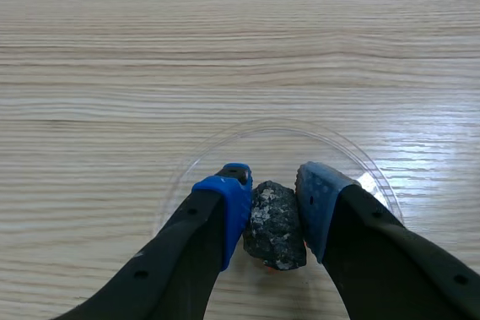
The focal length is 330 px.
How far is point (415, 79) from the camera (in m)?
0.15
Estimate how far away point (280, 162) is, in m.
0.14
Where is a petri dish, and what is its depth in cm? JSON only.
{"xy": [279, 319], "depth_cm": 11.7}
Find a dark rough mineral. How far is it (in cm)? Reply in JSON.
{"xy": [272, 235], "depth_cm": 13.2}
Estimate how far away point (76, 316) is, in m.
0.06
